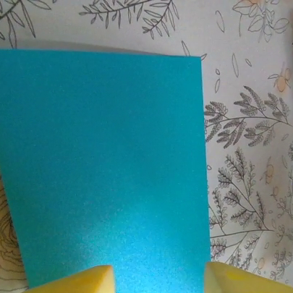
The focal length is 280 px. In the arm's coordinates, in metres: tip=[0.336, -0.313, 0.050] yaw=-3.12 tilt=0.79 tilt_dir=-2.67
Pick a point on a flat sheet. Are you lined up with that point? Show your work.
Flat sheet: at (97, 166)
Where the gripper would land if lowered straight down: (112, 252)
Gap right in the picture ≈ -0.005 m
Gap up in the picture ≈ 0.035 m
Picture right, in the arm's axes = (cos(yaw), sin(yaw)) = (cos(-3.12), sin(-3.12)) = (-1.000, -0.022)
Picture up, in the arm's axes = (-sin(yaw), cos(yaw)) = (0.022, -1.000)
Move = gap right * picture right + gap up * picture up = -0.005 * (-1.000, -0.022) + 0.035 * (0.022, -1.000) = (0.006, -0.035) m
Target = tip + move = (0.336, -0.313) + (0.006, -0.035) = (0.342, -0.348) m
Distance to move = sqrt(0.006^2 + (-0.035)^2) = 0.036 m
Lined up (within 0.02 m)? 0.036 >= 0.02, so no
